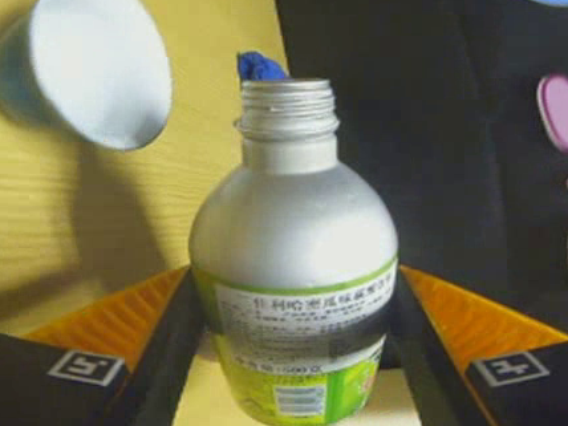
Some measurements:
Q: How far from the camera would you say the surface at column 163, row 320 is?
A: 11 centimeters.
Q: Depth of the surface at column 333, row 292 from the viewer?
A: 11 centimeters.
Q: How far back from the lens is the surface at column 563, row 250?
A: 40 centimeters.
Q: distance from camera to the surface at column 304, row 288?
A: 11 centimeters.
